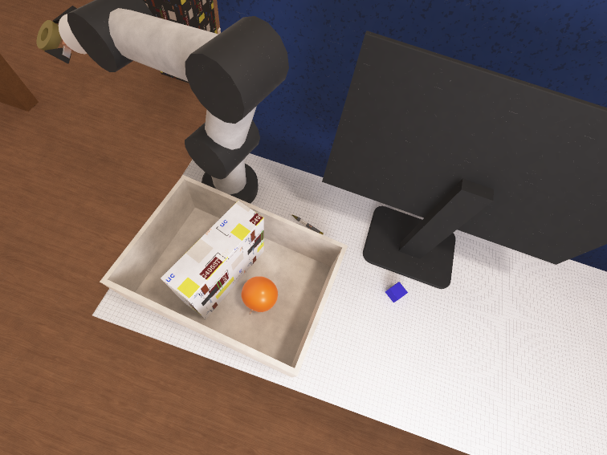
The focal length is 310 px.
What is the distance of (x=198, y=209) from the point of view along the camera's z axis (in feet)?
2.466

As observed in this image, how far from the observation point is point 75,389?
1322 millimetres

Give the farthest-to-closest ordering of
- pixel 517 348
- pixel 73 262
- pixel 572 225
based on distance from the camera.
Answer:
pixel 73 262
pixel 517 348
pixel 572 225

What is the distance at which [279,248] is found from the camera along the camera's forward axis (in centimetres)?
73.1

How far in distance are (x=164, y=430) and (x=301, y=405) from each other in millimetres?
589

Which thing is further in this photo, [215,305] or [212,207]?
[212,207]

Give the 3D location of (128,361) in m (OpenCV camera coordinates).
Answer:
(-0.801, 0.613, 1.393)

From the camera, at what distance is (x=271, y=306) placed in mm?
621

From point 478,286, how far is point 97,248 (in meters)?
1.741

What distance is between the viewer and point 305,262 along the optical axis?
2.368 feet

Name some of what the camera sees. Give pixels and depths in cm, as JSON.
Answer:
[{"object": "monitor", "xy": [469, 156], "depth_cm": 49.0}, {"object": "box", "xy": [217, 259], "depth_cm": 52.7}, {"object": "block", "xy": [396, 292], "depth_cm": 68.6}]

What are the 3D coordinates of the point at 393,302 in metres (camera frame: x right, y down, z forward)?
(0.205, 0.171, 0.705)

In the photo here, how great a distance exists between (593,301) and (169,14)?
2.356m

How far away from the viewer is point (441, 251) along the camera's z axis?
2.528 feet

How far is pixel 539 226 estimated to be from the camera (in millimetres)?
567

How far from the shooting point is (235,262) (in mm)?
585

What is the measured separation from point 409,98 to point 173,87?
2230mm

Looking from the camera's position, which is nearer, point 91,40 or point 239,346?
point 239,346
